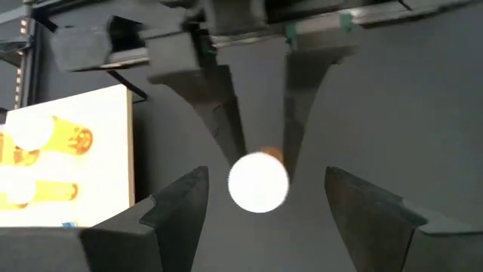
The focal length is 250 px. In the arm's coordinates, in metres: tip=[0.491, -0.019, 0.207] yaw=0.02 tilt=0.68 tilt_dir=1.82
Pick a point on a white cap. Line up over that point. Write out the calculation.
White cap: pixel (259, 184)
Going straight down, the gripper lands at: (266, 181)
Error right in the picture ≈ -0.002 m
Error up in the picture ≈ -0.002 m
Picture right, in the arm's axes = (cos(yaw), sin(yaw)) = (cos(0.02), sin(0.02)) = (1.000, 0.020)
Picture up, in the arm's axes = (-sin(yaw), cos(yaw)) = (-0.020, 1.000)
Move = error right * picture right + error up * picture up = -0.002 * (1.000, 0.020) + (-0.002) * (-0.020, 1.000) = (-0.002, -0.002) m
Target = tip + move = (0.491, -0.019) + (-0.002, -0.002) = (0.489, -0.021) m
Length of the move = sqrt((-0.002)^2 + (-0.002)^2) = 0.003 m
Lined up already (within 0.02 m)? 0.003 < 0.02, so yes
